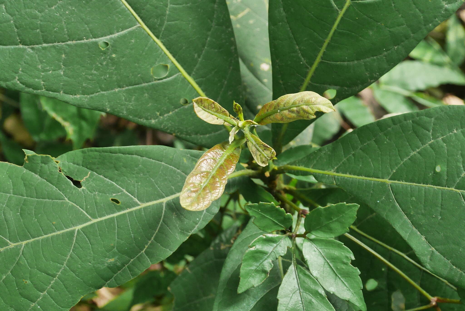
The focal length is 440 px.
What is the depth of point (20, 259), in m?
0.27
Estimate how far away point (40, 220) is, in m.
0.28
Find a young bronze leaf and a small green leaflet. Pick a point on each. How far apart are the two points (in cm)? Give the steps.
Young bronze leaf: at (293, 108), depth: about 25.2 cm
Small green leaflet: at (261, 259), depth: about 26.6 cm
Offset across the image: about 9.1 cm
Depth offset = 26.6 - 25.2 = 1.4 cm
Distance = sqrt(offset across the image^2 + depth offset^2) = sqrt(9.1^2 + 1.4^2) = 9.2 cm
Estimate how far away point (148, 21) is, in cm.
30.3
